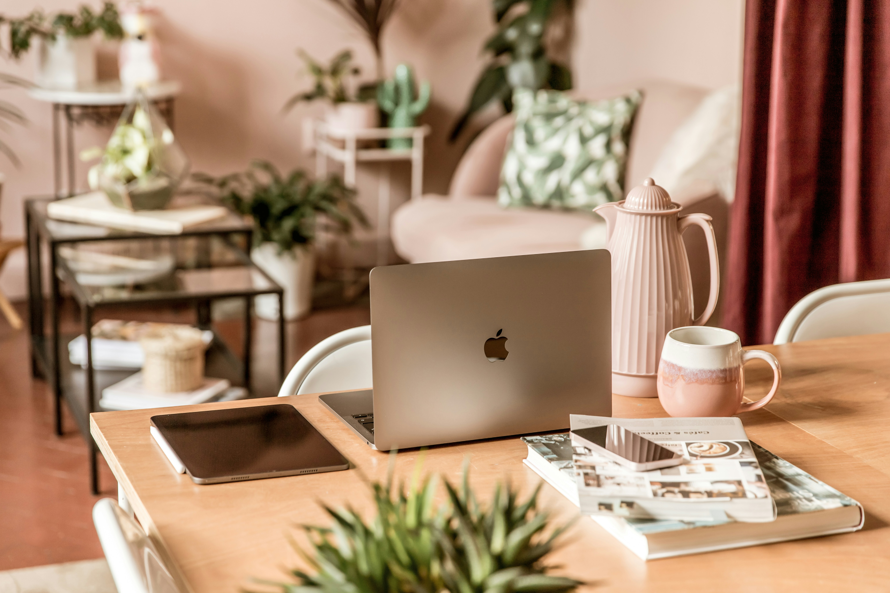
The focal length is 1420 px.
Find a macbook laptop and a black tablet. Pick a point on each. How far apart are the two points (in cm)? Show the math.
Macbook laptop: pixel (485, 350), depth ≈ 155.9 cm
Black tablet: pixel (247, 443), depth ≈ 155.9 cm
Offset across the image ≈ 28.1 cm
Depth offset = 155.9 - 155.9 = 0.0 cm
Total distance = √(offset across the image² + depth offset²) = √(28.1² + 0.0²) = 28.1 cm
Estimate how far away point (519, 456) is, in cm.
155.9
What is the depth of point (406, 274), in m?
1.502
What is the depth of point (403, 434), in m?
1.552
